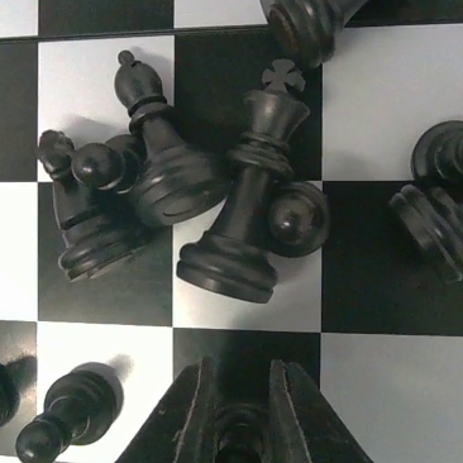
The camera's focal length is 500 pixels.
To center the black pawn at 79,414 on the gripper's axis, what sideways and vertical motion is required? 3.3 cm to the left and 0.7 cm down
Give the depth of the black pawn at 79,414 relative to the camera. 9.9 cm
